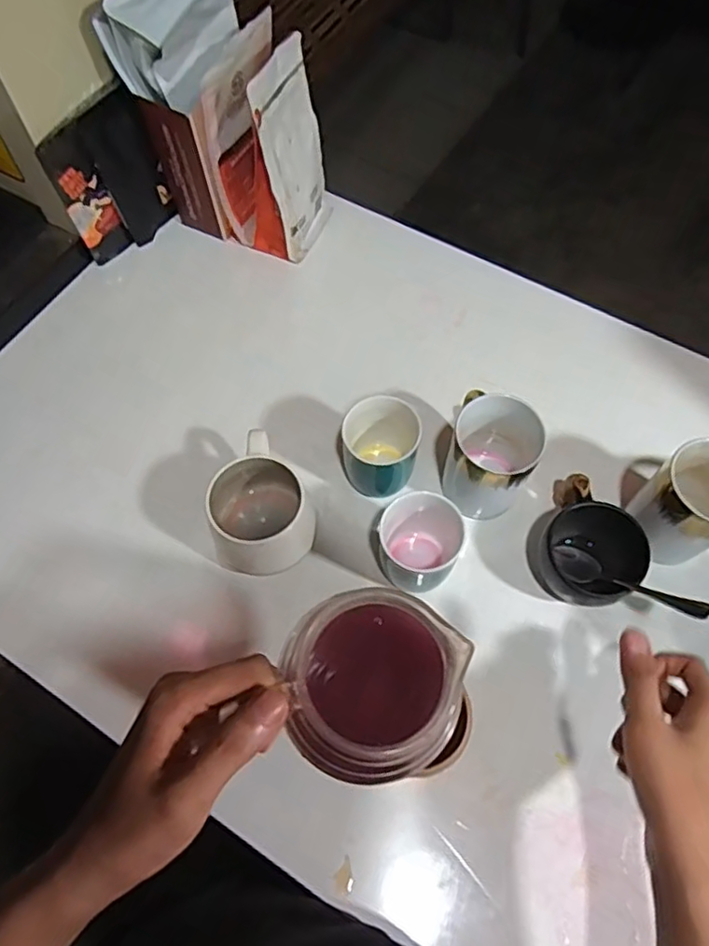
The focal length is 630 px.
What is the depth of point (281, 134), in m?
0.599
